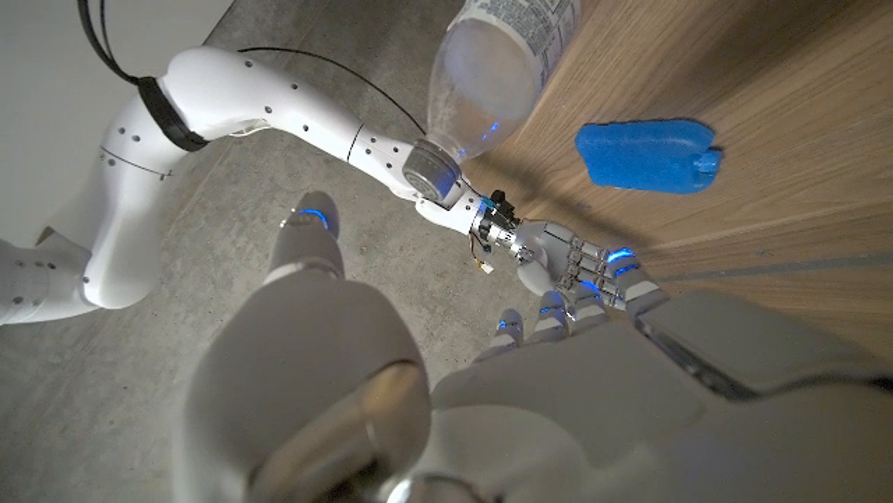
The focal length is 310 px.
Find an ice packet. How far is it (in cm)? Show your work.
Location: (648, 154)
Endpoints: (648, 120), (648, 190)
Size in the image = 190 - 120 = 70 px
Physical size ≈ 7.7 cm
Depth = focal length × physical size / size in the image = 310 × 7.7 / 70 = 34.1 cm
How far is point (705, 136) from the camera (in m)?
0.29
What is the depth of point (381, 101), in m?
0.99
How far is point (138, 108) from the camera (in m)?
0.37
